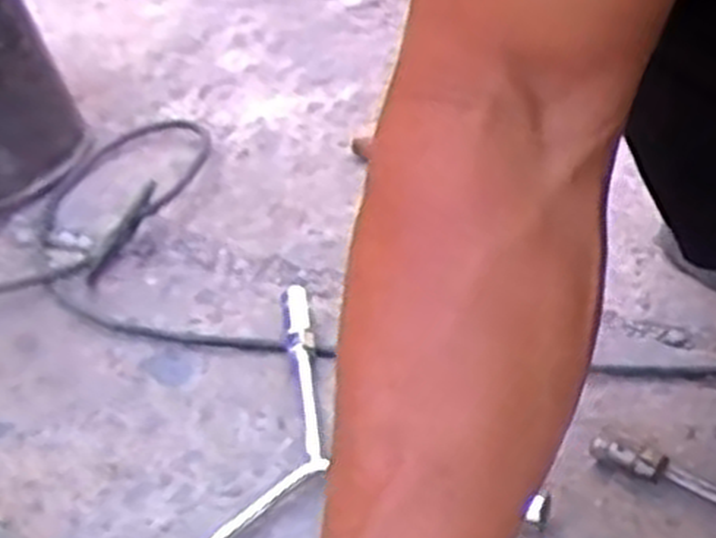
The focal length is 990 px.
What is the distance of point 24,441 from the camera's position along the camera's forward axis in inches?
25.53

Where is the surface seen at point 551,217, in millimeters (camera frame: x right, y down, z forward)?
(64, -17, 328)

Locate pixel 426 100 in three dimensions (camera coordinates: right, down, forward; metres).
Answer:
(0.023, -0.052, 0.324)

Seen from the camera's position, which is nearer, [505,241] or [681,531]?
[505,241]

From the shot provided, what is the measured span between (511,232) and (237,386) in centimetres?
34.9

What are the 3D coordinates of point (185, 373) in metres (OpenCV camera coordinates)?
(-0.103, 0.067, 0.660)

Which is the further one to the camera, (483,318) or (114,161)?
(114,161)

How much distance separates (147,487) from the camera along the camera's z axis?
594 millimetres

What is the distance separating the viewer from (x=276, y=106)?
89.3 cm

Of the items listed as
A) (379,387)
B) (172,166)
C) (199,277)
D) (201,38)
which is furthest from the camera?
(201,38)

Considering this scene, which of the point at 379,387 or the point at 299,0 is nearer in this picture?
the point at 379,387

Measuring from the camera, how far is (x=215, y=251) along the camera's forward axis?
0.750 m

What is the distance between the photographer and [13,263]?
773 millimetres

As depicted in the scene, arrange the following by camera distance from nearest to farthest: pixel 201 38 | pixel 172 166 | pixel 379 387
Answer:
pixel 379 387 < pixel 172 166 < pixel 201 38

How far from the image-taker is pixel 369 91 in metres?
0.870

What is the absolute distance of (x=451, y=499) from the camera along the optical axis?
12.38 inches

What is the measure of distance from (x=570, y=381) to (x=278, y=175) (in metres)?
0.509

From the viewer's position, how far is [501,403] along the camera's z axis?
1.057ft

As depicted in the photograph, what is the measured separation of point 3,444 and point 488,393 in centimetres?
41.3

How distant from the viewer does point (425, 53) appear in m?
0.331

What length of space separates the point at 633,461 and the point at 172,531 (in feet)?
0.832

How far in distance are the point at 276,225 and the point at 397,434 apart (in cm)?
45.4

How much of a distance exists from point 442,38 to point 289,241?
422mm
